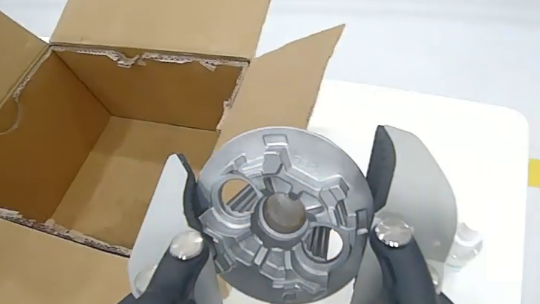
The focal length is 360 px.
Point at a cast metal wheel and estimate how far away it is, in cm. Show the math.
Location: (284, 227)
Edge pixels: (285, 128), (285, 303)
Size in the image = 303 - 128 = 175 px
Actual size: about 5.5 cm
Depth = focal length * actual size / size in the image = 360 * 5.5 / 175 = 11.3 cm
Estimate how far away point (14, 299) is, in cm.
27.5
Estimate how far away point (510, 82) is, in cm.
124.3
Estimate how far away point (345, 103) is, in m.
0.535
